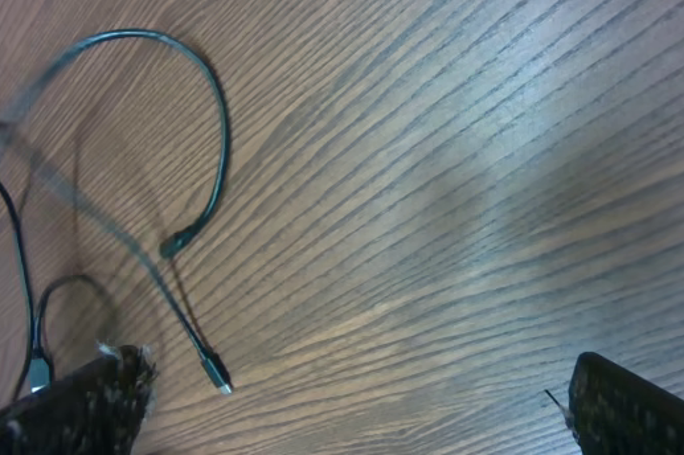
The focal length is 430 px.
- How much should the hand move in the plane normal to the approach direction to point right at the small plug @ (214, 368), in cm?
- left by 10.8 cm and down by 15.4 cm
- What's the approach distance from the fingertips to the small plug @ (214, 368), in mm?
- 158 mm
